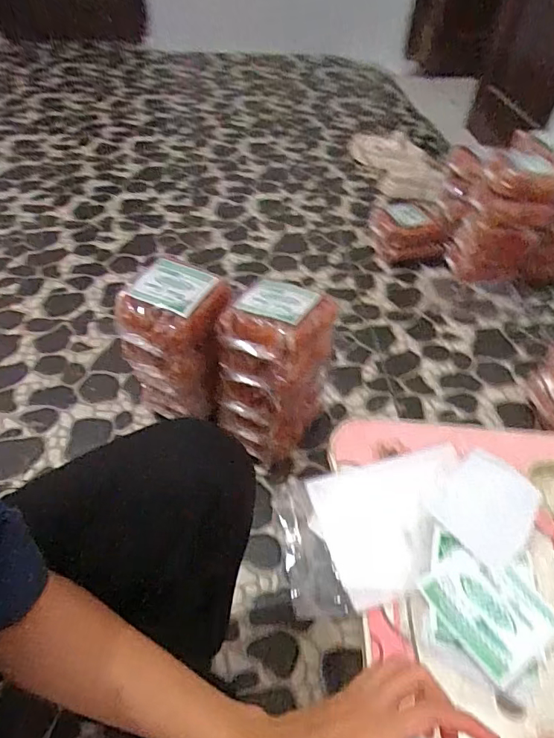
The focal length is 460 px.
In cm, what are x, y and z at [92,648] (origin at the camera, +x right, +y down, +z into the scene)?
(-12.4, 18.8, 31.3)

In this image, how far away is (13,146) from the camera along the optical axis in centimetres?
124.8

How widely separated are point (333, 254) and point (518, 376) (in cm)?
51.1

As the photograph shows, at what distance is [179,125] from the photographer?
142.3 centimetres

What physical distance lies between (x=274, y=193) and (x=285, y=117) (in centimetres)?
39.5

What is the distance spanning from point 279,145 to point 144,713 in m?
1.45

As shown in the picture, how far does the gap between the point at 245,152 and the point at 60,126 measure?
519mm

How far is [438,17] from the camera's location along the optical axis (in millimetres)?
1457

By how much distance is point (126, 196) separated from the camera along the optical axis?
1200mm

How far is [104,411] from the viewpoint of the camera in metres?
0.83

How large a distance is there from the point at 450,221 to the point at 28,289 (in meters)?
0.97

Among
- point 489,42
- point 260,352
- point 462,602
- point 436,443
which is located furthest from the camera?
point 489,42

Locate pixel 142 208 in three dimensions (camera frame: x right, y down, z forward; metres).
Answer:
(-0.341, -0.407, 1.180)

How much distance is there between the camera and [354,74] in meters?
1.66

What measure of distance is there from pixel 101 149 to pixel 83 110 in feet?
0.64

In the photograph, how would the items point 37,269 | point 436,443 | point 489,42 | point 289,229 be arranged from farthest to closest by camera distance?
point 489,42, point 289,229, point 37,269, point 436,443

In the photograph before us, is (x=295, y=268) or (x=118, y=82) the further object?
(x=118, y=82)

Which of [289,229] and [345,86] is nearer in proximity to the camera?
[289,229]

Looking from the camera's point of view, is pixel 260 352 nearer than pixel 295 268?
Yes

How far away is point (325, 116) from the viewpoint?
1.68 metres

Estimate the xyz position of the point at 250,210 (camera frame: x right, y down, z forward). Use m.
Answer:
(-0.070, -0.422, 1.234)

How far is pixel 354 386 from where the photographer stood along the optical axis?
3.004 feet

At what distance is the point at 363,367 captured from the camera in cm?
94.2
